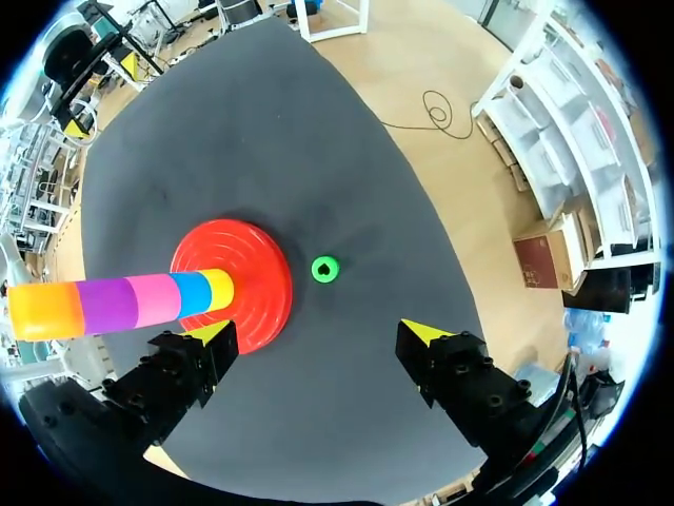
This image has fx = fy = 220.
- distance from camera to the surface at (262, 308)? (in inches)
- 9.4 in
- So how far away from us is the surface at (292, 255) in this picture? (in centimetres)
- 26.1 cm
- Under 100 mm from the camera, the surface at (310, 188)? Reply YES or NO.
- NO
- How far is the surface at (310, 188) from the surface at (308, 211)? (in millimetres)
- 29 mm
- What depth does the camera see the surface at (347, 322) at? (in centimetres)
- 24.8 cm
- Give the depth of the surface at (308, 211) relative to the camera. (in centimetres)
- 26.3 cm
